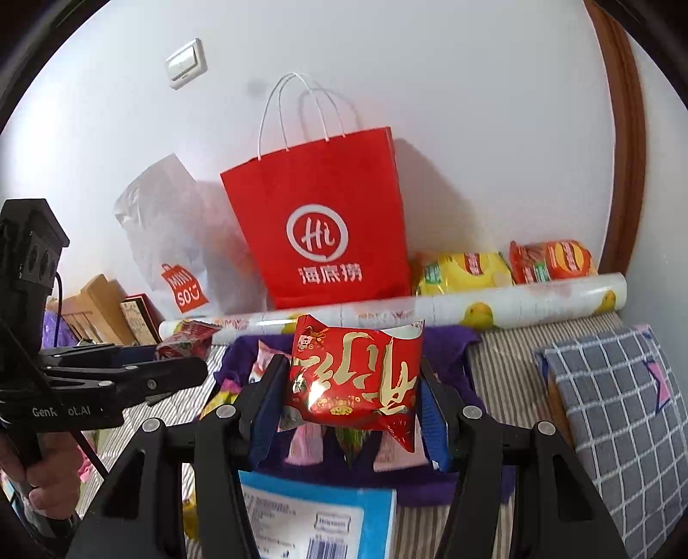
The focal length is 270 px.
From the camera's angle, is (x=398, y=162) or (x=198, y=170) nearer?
(x=398, y=162)

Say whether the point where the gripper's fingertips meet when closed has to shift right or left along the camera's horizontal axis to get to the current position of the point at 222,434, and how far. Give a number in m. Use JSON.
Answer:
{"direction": "left", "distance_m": 0.039}

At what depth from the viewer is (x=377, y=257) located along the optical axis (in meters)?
0.355

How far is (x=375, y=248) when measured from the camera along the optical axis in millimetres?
347

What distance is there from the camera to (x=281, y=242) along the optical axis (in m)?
0.362

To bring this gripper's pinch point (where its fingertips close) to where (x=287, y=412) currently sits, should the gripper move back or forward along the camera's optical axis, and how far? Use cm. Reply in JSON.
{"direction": "back", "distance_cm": 3.3}

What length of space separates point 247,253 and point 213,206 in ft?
0.344

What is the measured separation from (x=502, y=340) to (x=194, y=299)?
0.502 metres

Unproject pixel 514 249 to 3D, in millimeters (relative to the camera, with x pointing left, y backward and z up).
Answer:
(-298, -409, 78)

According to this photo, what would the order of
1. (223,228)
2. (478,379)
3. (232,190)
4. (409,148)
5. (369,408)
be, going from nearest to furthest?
(369,408) < (478,379) < (232,190) < (409,148) < (223,228)

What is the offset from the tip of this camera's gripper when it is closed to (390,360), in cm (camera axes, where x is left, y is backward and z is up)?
(-1.4, 3.4, 1.1)

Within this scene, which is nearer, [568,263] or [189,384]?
[189,384]

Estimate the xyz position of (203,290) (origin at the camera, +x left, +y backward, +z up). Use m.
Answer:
(0.248, -0.400, 0.004)

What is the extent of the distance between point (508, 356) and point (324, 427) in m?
0.252

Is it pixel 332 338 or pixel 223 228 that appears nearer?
pixel 332 338

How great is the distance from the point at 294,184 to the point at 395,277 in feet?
0.614

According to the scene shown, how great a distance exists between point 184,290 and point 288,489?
1.271 ft

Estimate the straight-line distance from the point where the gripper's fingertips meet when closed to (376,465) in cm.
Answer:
15.5

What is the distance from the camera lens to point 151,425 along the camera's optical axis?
0.060 meters

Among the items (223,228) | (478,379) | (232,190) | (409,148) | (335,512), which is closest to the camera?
(335,512)

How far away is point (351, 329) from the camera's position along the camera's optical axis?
0.104m

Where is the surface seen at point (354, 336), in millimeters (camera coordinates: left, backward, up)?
(-2, -102, -17)

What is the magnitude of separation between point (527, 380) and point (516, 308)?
99 mm

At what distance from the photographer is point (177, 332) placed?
0.154m

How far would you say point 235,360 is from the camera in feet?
1.181

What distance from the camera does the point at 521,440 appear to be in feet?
0.201

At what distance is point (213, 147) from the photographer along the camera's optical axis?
39.0 cm
